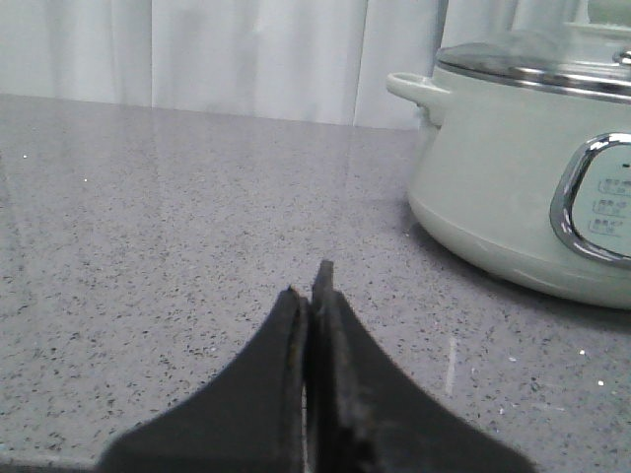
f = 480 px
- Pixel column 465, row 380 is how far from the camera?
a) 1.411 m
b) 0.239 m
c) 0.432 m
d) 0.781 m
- b
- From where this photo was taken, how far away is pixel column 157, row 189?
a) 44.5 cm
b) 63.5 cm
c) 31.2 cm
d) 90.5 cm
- a
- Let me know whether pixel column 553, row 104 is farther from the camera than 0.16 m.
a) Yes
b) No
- a
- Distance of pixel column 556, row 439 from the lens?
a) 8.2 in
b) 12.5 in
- a
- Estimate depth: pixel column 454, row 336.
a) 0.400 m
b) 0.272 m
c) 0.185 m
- b
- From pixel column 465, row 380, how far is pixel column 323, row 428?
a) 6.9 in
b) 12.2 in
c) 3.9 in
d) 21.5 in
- a
